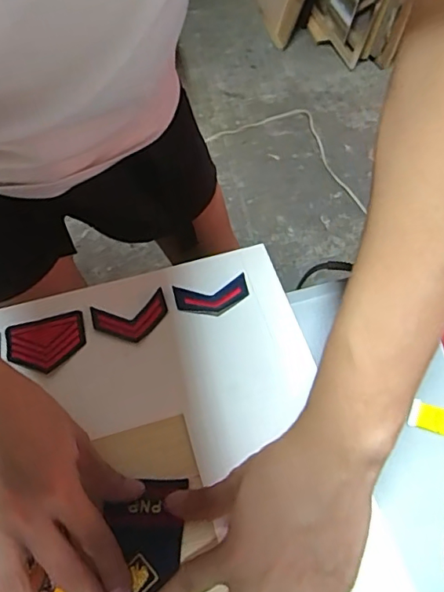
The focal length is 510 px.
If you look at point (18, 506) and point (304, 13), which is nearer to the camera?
point (18, 506)

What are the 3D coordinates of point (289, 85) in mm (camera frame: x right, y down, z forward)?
(225, -701, 1724)

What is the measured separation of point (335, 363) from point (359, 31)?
1.740 meters

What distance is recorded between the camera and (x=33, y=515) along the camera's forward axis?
296 mm

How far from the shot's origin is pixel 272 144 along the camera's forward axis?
61.21 inches

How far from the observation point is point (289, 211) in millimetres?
1422

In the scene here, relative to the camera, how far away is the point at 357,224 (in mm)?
1371

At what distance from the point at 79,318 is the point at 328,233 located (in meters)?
1.039

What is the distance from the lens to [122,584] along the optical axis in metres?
0.324

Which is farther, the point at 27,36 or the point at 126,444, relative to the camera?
the point at 126,444

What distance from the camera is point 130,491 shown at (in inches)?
13.96

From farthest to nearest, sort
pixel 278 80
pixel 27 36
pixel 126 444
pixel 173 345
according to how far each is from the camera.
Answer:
pixel 278 80, pixel 173 345, pixel 126 444, pixel 27 36

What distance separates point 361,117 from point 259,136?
1.075 ft

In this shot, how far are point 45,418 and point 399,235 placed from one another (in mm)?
235

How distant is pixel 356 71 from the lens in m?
1.691

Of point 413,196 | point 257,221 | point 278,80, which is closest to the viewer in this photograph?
point 413,196

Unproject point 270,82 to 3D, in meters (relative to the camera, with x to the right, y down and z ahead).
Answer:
(0.164, -0.723, 1.745)

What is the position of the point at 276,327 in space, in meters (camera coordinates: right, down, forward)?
(0.046, 0.026, 0.434)

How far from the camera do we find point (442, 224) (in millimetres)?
246

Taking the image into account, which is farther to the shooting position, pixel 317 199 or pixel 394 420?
pixel 317 199

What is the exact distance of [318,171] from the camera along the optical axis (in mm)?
1485

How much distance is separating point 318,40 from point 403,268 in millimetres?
1899

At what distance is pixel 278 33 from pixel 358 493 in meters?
1.889
